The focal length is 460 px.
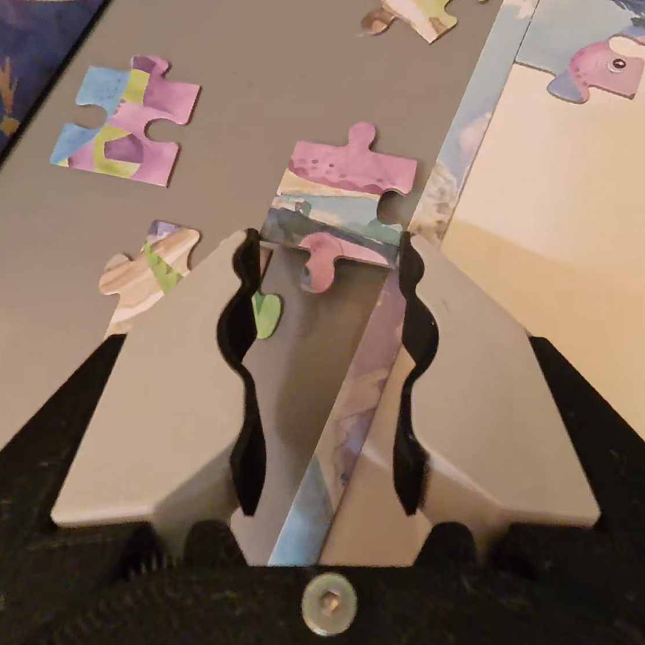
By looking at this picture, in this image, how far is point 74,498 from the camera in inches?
2.67

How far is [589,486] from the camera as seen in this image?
67 millimetres

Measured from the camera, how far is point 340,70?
7.00 inches

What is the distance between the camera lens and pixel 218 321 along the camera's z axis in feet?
0.320

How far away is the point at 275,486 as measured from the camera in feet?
0.492

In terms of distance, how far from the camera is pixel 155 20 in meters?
0.187

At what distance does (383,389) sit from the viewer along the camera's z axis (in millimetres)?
154

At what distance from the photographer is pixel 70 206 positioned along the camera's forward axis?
172mm

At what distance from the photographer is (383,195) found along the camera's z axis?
167 millimetres
